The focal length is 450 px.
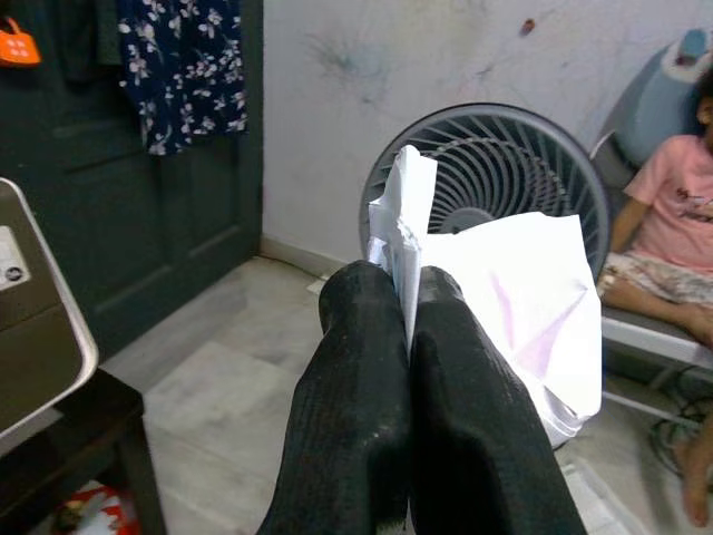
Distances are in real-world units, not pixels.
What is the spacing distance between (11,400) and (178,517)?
570mm

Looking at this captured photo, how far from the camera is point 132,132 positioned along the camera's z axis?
3.341 ft

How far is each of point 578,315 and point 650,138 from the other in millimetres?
1059

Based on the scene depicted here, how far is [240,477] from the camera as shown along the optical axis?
2.994 ft

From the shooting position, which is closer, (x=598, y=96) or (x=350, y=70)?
(x=598, y=96)

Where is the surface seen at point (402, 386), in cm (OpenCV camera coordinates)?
(0.6, 1.7, 6.1)

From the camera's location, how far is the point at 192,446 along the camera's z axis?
37.53 inches

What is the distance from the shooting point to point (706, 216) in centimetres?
91.1

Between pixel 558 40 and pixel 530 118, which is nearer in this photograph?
pixel 530 118

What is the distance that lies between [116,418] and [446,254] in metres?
0.546

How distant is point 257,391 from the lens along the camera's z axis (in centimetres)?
109.4

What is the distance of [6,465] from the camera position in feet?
1.536

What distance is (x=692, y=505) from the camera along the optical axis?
840mm

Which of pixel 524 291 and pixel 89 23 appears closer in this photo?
pixel 524 291

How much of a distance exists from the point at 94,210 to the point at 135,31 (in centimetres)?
38.2

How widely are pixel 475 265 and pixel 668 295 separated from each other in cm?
101.3

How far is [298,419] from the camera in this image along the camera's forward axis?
61 mm

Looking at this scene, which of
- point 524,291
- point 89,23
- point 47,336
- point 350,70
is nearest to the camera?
point 524,291

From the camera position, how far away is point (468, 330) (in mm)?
69

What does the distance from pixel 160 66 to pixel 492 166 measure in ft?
2.517

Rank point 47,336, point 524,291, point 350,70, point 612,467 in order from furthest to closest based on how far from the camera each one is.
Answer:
point 350,70 → point 612,467 → point 47,336 → point 524,291

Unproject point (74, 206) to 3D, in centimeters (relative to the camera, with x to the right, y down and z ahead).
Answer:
(-59.5, -11.4, 93.7)

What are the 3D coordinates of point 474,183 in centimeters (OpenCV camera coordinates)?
(12.4, -8.3, 47.8)
